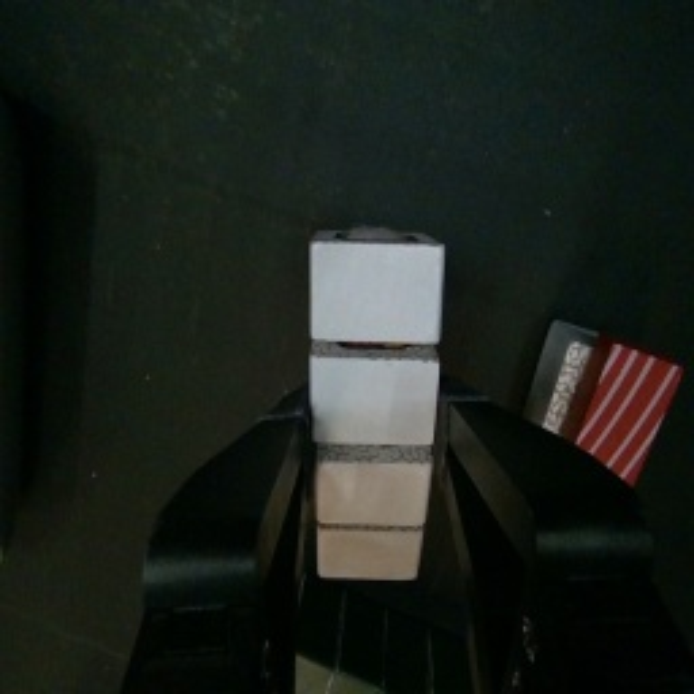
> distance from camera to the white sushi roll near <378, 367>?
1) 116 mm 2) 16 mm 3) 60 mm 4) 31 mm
1)
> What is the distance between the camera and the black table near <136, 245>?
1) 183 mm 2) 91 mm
1)
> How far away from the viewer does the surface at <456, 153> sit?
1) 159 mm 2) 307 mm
1)
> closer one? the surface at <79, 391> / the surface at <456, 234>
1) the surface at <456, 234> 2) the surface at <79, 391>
1)
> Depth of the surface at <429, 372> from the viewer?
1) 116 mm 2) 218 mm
1)
